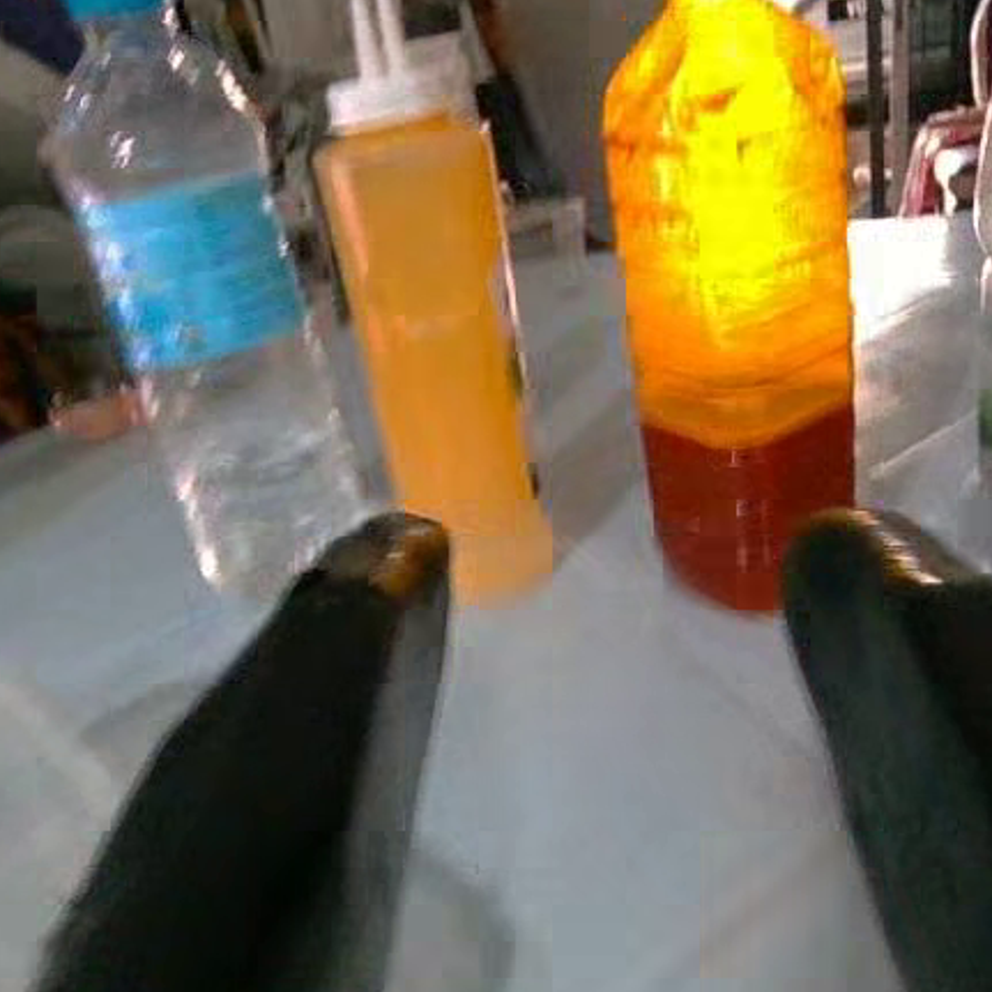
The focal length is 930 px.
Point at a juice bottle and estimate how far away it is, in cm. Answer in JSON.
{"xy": [735, 270], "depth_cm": 23.4}
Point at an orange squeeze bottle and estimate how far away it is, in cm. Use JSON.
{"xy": [424, 327], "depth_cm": 27.8}
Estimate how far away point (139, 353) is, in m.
0.302
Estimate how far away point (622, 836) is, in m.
0.207
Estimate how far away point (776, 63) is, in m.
0.213
